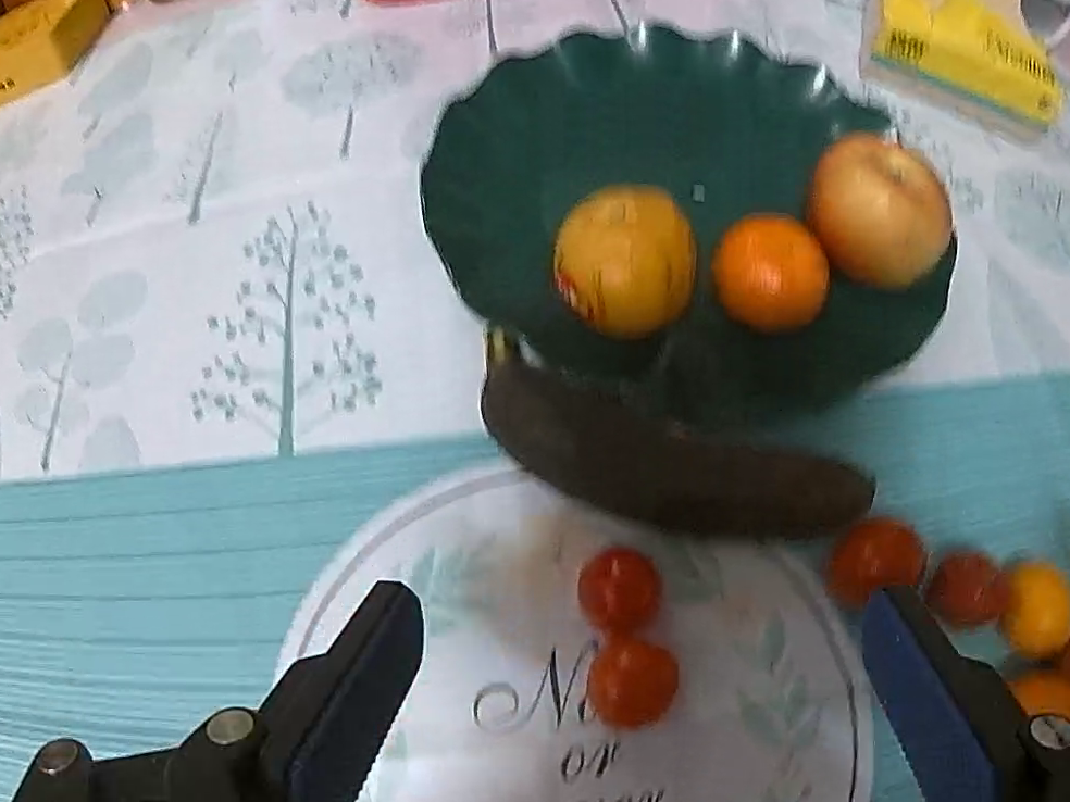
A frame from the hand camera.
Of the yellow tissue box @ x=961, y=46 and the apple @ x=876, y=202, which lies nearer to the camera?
the apple
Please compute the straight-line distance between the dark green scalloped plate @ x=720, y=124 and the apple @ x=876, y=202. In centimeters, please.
approx. 12.0cm
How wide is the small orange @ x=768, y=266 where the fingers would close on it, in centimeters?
approx. 4.6cm
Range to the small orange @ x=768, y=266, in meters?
approx. 0.244m
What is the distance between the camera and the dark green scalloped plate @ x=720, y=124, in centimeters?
approx. 32.4cm
